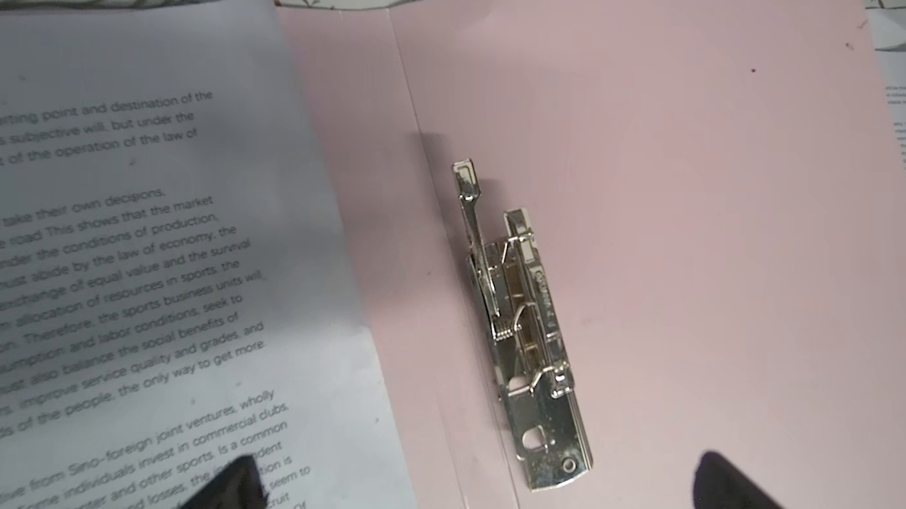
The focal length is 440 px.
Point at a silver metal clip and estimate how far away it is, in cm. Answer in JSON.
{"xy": [507, 273], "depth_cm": 18.0}
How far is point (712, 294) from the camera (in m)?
0.208
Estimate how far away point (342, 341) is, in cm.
16.4
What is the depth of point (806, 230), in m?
0.212
